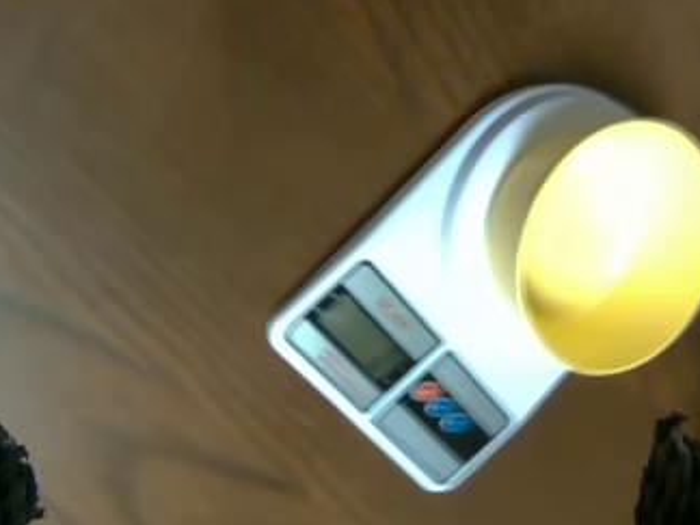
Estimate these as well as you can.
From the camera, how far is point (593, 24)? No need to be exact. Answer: 38 centimeters
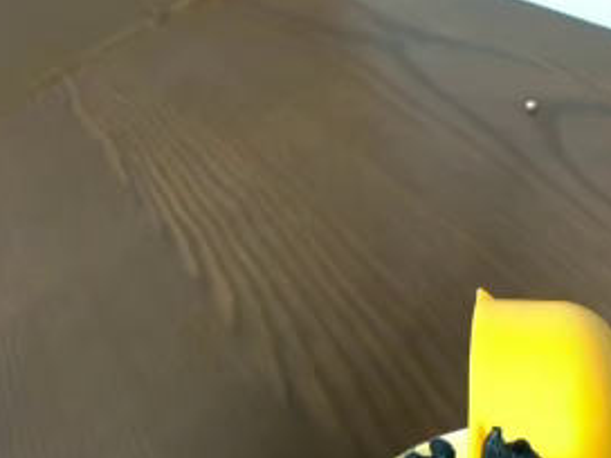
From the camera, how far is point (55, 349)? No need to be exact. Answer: 50 centimeters
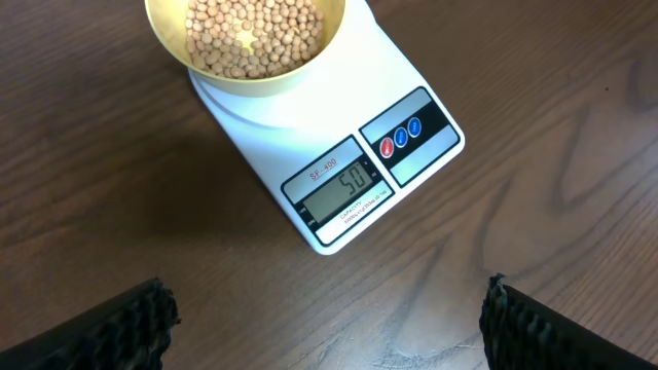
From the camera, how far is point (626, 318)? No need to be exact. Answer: 27 centimeters
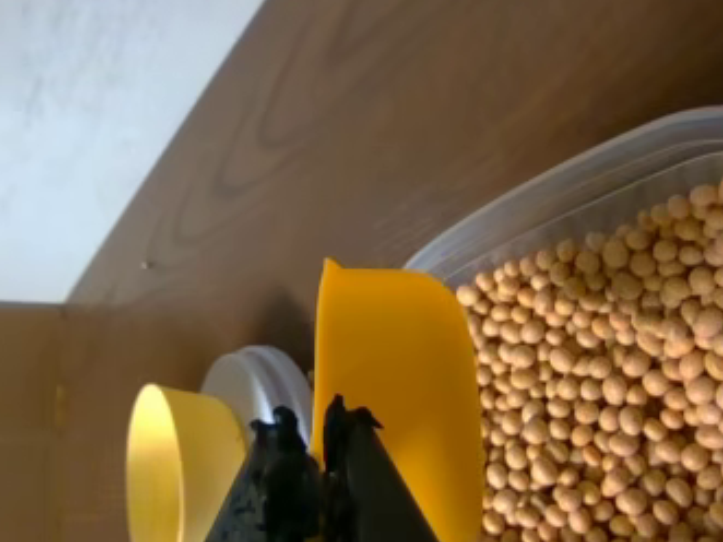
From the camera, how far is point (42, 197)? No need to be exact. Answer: 79 centimeters
